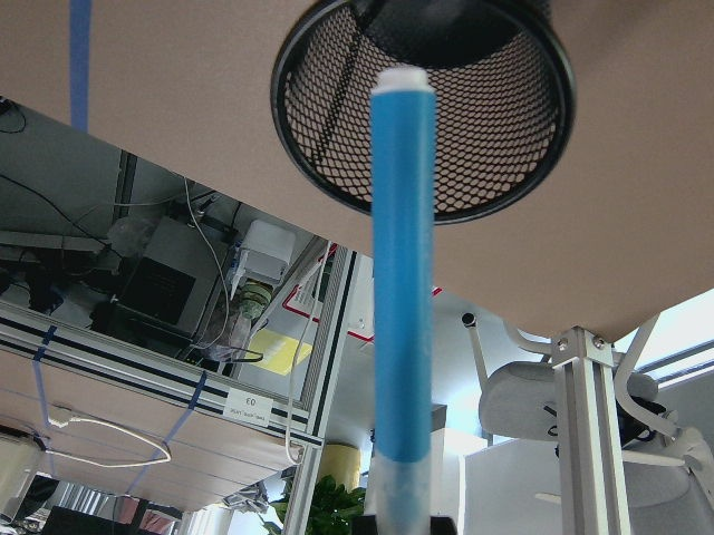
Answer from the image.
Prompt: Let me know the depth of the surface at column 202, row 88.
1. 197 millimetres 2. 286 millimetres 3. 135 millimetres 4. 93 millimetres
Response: 2

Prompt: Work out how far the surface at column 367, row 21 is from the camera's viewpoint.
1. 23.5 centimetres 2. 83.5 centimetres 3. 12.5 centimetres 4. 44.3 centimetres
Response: 1

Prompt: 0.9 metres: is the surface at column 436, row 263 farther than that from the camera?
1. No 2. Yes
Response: 1

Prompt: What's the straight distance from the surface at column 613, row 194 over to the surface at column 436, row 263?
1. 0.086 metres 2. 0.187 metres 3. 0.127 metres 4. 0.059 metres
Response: 3

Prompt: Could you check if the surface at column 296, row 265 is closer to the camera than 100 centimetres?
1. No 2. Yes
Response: 1

